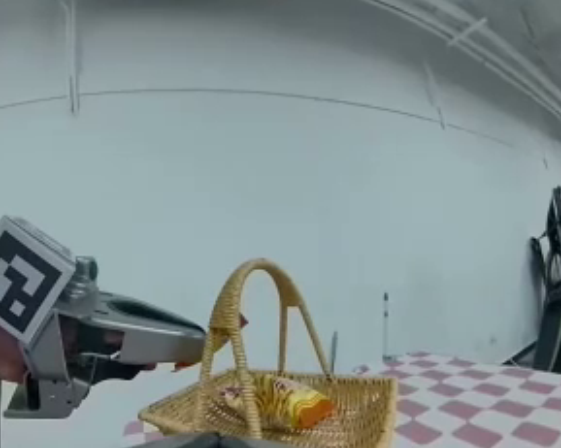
Q: If you measured straight from point <237, 286> to point <282, 249> with a ruler, what would you get? Measure in m.
A: 1.29 metres
Q: From this vantage point, how far off is point <369, 99>? Measure in m.
A: 2.04 metres
Q: At what distance from the camera does point <363, 301> appear? Measure in m.
A: 1.64 metres
Q: I wonder if point <70, 72> is further away from the camera than point <377, 160>.
A: nope
Q: the depth at point <237, 286>? Measure in m.
A: 0.20 metres
Q: Compute the depth of point <282, 249> in camera coordinates. Measure in m.
A: 1.49 metres
Q: How far from point <363, 301> is point <377, 160>? Measure in m.
A: 0.91 metres
Q: How far away from the viewer does point <51, 82> sit? Measure in m.
A: 1.19 metres
